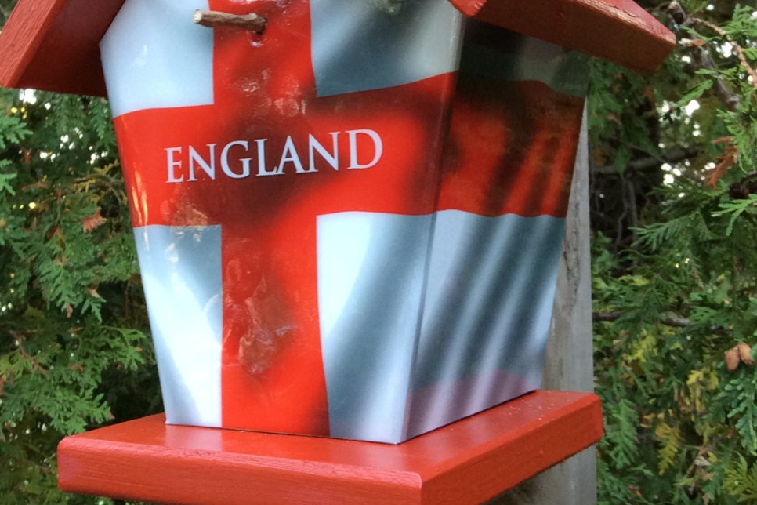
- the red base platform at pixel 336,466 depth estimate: 48.3 centimetres
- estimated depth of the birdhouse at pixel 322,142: 53.9 centimetres
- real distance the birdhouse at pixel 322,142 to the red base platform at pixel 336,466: 11.4 centimetres
